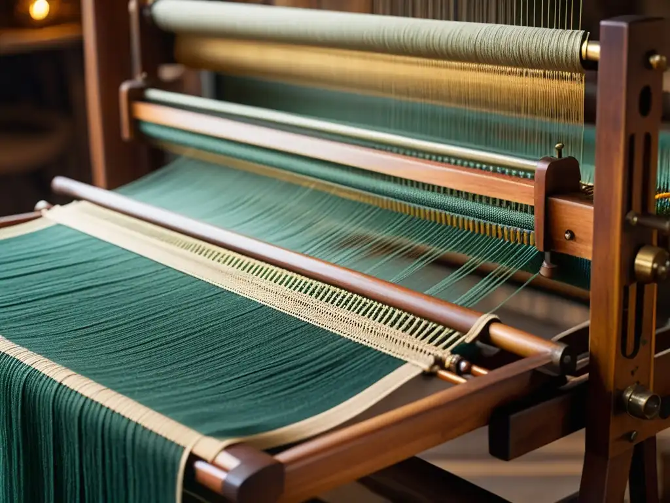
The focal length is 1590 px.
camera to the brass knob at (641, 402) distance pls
Depth: 192 centimetres.
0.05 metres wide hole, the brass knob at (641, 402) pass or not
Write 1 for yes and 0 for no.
1
